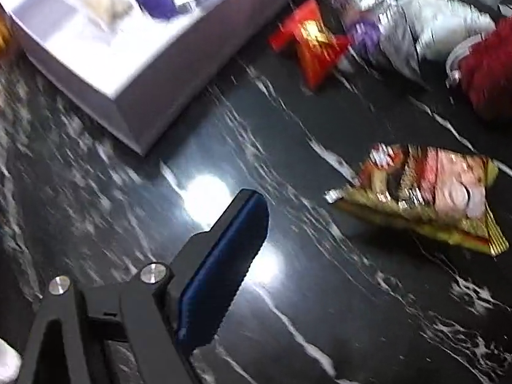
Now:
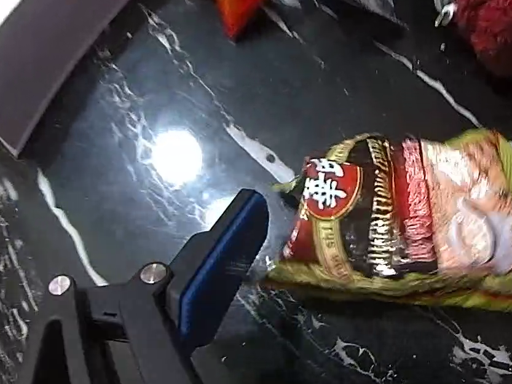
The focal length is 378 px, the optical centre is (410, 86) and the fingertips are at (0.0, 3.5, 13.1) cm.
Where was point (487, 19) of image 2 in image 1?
[478, 81]
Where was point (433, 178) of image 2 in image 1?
[441, 165]
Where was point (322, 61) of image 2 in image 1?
[372, 107]
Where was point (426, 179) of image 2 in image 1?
[437, 165]
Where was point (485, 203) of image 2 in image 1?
[467, 181]
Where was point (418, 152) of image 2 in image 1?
[435, 152]
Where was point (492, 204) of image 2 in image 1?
[471, 182]
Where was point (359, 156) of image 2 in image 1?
[400, 149]
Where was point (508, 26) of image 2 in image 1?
[491, 86]
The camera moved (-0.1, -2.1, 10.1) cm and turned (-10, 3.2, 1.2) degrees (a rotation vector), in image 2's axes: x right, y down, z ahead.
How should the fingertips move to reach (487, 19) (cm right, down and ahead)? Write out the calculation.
In image 1: (478, 81)
Lens distortion: small
Without the rotation = (478, 81) rotated by (10, -3.2, -1.2) degrees = (457, 13)
Disparity in x = 457 - 487 = -30 px
Pixels from centre = 457 - 410 = 47 px
Depth = (focal length · move right - pixels from centre · move ahead) / disparity = (378 · (-0.1) - 47 · 10.1) / (-30) = (-37.8 - 474.7) / (-30) = -512.5 / (-30) = 17.1 cm
Right of the camera = (x - centre x) · depth / focal length = (487 - 410) · 17.1 / 378 = 3.5 cm
Down from the camera = (y - centre y) · depth / focal length = (19 - 86) · 17.1 / 378 = -3.0 cm
From the fingertips = (right, down, depth) - fingertips = (3.5, -3.0, 17.1) - (0.0, 3.5, 13.1) = (3.5, -6.5, 4.0) cm
Would closing now pinch that exact spot? no
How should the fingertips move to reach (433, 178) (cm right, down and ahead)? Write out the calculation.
In image 1: (441, 165)
Lens distortion: small
Without the rotation = (441, 165) rotated by (10, -3.2, -1.2) degrees = (420, 97)
Disparity in y = 97 - 178 = -81 px
Pixels from centre = 97 - 86 = 11 px
Depth = (focal length · move down - pixels from centre · move ahead) / disparity = (378 · (-2.1) - 11 · 10.1) / (-81) = (-793.8 - 111.1) / (-81) = -904.9 / (-81) = 11.2 cm
Right of the camera = (x - centre x) · depth / focal length = (433 - 410) · 11.2 / 378 = 0.7 cm
Down from the camera = (y - centre y) · depth / focal length = (178 - 86) · 11.2 / 378 = 2.7 cm
From the fingertips = (right, down, depth) - fingertips = (0.7, 2.7, 11.2) - (0.0, 3.5, 13.1) = (0.7, -0.8, -1.9) cm
Would closing now pinch that exact spot? maybe
